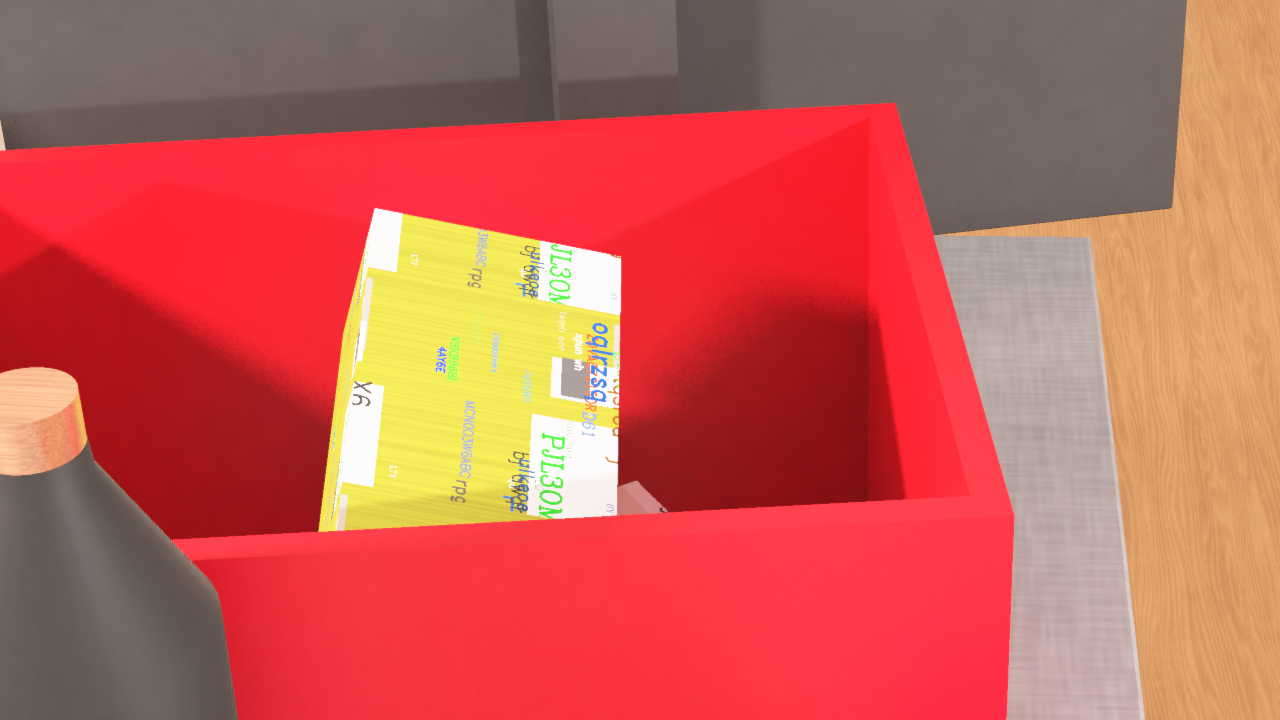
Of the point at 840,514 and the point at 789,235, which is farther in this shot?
the point at 789,235

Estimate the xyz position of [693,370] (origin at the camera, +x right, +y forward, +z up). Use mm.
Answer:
(23, 1096, -4)

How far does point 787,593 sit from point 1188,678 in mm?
1625

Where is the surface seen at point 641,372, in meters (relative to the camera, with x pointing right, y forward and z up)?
(0.001, 1.095, -0.005)

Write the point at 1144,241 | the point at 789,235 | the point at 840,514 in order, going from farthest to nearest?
the point at 1144,241 > the point at 789,235 > the point at 840,514

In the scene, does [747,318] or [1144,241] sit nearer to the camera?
[747,318]

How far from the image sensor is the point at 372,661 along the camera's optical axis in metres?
0.810

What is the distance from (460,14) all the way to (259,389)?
0.202 meters

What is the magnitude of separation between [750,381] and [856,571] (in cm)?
30.6

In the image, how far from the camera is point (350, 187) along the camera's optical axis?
104.6 cm

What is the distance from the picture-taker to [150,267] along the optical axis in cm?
106.1

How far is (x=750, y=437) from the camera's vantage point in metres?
1.114

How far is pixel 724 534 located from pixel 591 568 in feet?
0.139

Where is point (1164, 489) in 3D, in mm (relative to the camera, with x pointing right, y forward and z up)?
(530, 2614, -131)

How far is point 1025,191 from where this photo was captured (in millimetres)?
1263

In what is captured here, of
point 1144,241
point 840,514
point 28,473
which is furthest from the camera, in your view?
point 1144,241

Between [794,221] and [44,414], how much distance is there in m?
0.439

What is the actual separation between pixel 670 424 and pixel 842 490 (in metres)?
0.083

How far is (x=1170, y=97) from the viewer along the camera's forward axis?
4.100ft

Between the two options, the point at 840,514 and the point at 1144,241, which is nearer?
the point at 840,514

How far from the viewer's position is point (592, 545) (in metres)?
0.791

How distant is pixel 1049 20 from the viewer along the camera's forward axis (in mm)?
1219

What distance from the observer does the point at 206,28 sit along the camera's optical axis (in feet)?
3.786
